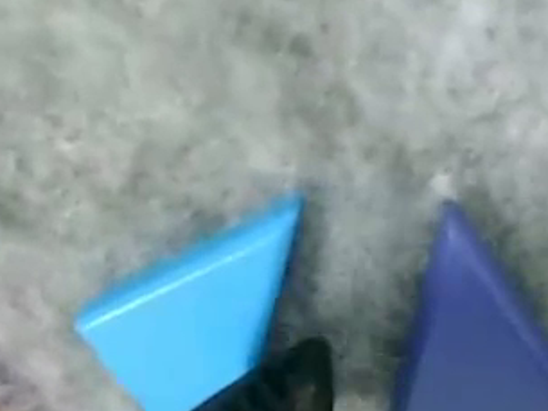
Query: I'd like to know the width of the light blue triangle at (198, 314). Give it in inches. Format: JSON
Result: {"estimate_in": 0.7}
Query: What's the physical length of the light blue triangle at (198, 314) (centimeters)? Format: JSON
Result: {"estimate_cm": 3.0}
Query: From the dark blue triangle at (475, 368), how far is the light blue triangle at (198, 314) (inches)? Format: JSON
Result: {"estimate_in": 1.5}
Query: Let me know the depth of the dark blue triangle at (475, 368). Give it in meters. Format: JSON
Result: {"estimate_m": 0.110}
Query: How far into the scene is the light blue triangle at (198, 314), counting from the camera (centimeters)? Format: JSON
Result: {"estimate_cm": 10.5}
